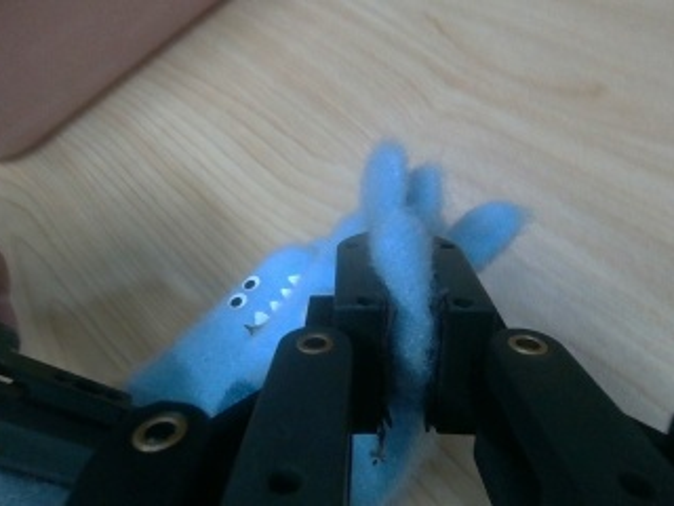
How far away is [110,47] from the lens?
0.827ft

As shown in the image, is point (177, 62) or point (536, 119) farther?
point (177, 62)

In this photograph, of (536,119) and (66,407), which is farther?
(536,119)

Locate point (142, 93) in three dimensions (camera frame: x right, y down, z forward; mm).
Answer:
(-109, -90, 259)

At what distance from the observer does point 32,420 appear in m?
0.075

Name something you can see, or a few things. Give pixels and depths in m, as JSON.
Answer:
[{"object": "blue glove", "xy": [251, 325], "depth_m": 0.116}]

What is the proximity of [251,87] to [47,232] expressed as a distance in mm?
124

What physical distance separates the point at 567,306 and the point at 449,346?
9.3 centimetres

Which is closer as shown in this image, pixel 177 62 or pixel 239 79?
pixel 239 79

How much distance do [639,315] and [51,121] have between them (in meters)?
0.291

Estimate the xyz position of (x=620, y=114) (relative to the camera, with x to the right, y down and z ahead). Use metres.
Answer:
(0.113, -0.055, 0.178)

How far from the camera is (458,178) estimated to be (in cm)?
18.3

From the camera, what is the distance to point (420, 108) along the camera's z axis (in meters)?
0.204

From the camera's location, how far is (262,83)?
0.783ft

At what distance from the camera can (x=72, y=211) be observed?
228 mm

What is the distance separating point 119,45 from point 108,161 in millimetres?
68

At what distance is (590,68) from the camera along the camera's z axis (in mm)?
192

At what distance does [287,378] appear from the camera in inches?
2.51
